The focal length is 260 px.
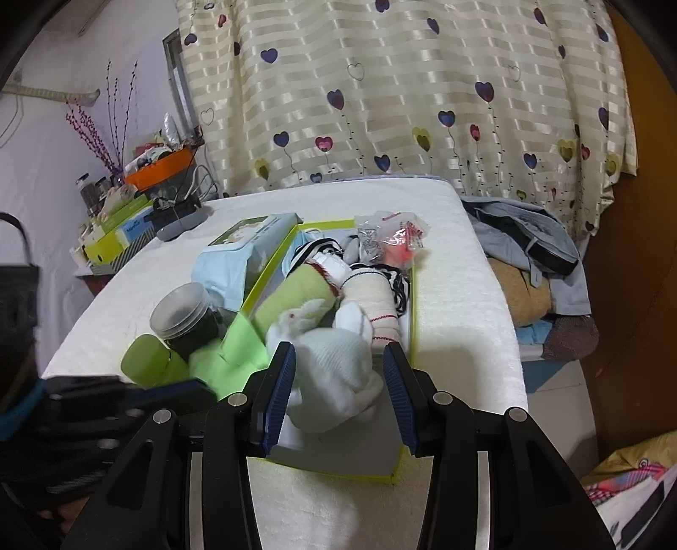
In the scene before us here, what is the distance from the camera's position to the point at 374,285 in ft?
0.644

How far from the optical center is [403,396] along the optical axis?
0.083 m

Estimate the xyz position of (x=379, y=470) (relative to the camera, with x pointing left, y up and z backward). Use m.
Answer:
(-0.027, -0.118, -0.132)

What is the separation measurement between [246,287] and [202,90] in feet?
2.257

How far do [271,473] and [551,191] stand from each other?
93.1 cm

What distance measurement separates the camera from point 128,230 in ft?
1.826

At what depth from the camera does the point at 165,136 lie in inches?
28.81

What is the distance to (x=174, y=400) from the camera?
0.110 metres

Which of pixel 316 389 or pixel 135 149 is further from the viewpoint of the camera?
pixel 135 149

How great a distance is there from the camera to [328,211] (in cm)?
44.0

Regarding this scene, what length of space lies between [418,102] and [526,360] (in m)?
0.724

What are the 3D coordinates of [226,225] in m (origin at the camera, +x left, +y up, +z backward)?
(0.232, 0.122, -0.504)

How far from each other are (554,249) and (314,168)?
67.0cm

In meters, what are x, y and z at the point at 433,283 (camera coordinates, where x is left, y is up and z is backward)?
(-0.099, 0.000, -0.256)

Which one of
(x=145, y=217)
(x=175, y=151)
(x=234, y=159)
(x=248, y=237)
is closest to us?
(x=248, y=237)

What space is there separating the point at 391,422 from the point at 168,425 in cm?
14.1

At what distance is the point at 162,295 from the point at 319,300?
12.53 inches

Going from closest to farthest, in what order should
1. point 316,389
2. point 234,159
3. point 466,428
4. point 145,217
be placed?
1. point 466,428
2. point 316,389
3. point 145,217
4. point 234,159

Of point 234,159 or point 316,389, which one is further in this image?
point 234,159

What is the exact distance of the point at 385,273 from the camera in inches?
8.58

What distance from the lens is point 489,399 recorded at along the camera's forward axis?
0.151 metres

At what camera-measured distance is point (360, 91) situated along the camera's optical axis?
20.71 inches

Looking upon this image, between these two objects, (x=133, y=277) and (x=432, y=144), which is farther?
(x=432, y=144)
